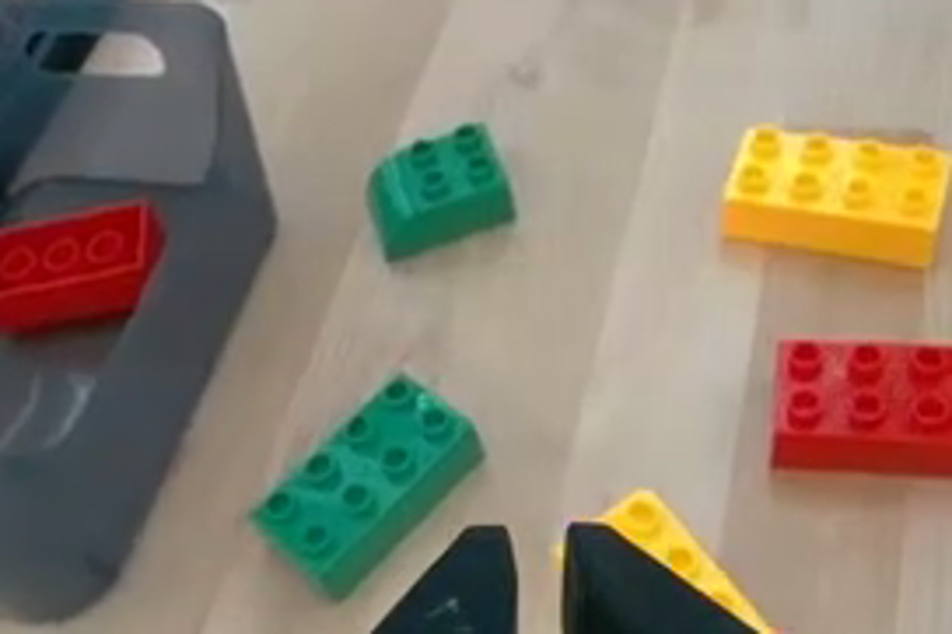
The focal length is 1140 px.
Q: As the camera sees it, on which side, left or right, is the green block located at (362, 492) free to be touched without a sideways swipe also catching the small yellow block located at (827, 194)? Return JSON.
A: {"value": "left"}
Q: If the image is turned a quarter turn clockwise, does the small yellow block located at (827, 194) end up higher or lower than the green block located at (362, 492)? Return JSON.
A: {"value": "lower"}
